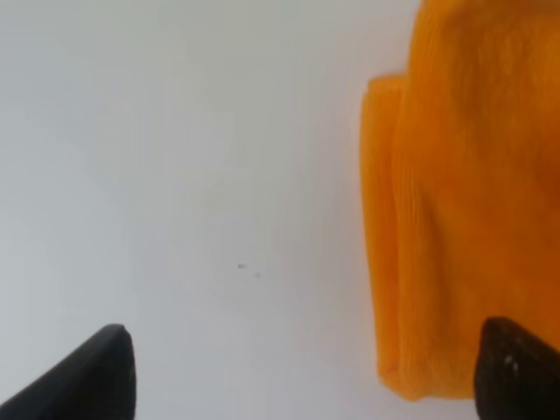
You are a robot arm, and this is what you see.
[INFO] the spot at [381, 290] depth (from camera) (m): 0.233
[INFO] range delta the spot at [339, 22] minus the spot at [527, 37] (m): 0.034
[INFO] the spot at [149, 338] range from camera (m): 0.240
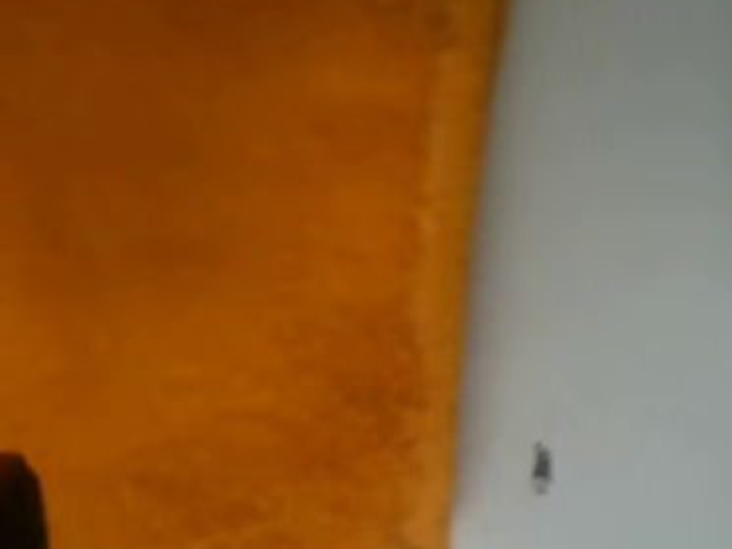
[INFO] the spot at [577, 122] depth (from camera) (m): 0.140
[INFO] the spot at [664, 424] range from camera (m): 0.153
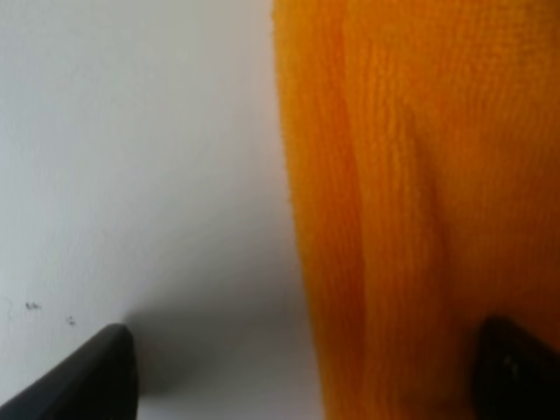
[INFO] the spot at [23, 363] depth (from camera) (m): 0.116
[INFO] the spot at [212, 119] range from camera (m): 0.112
